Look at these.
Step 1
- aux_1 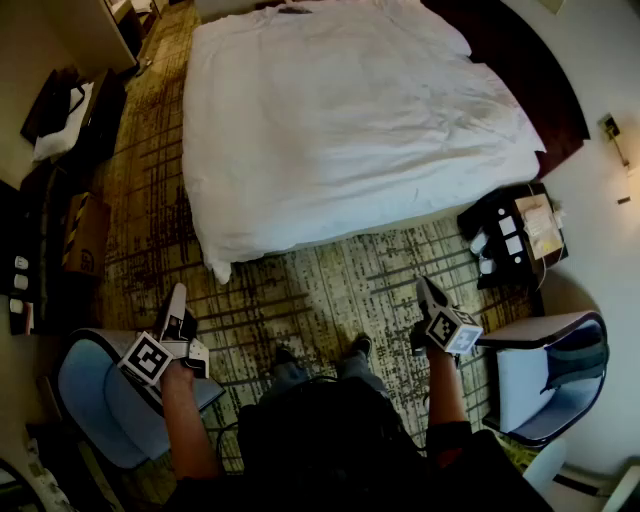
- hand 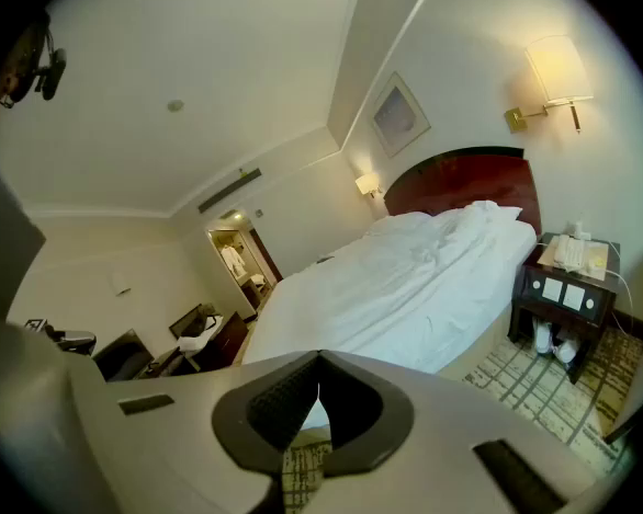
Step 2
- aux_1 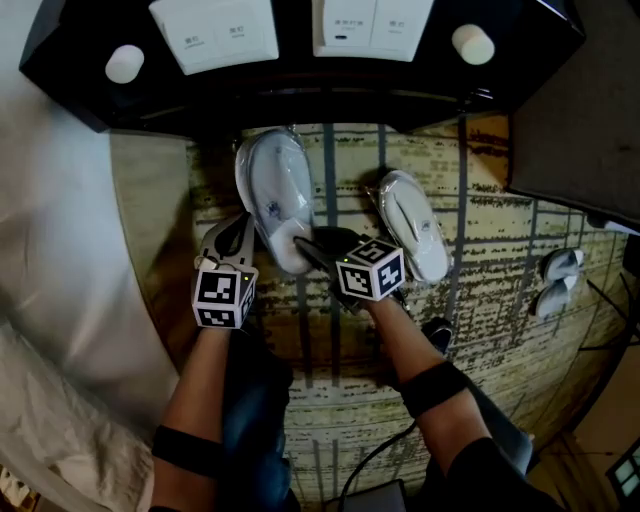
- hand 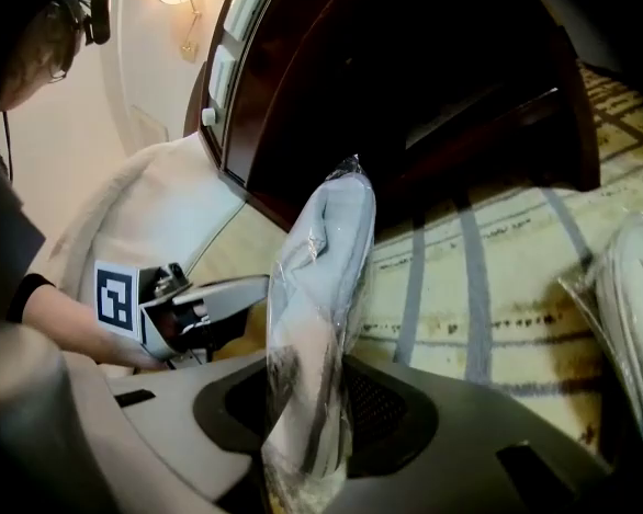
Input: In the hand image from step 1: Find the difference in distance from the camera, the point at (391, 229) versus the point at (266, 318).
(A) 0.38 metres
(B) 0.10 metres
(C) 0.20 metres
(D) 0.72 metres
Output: (A)
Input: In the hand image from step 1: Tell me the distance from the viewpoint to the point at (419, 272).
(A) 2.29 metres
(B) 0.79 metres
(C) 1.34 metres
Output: (B)
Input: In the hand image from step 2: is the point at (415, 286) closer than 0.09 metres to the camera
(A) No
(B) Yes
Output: (A)
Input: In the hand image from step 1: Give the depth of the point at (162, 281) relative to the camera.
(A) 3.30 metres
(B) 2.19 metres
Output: (B)
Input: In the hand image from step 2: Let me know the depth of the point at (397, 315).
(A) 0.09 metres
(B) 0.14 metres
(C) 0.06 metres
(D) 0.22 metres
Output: (D)
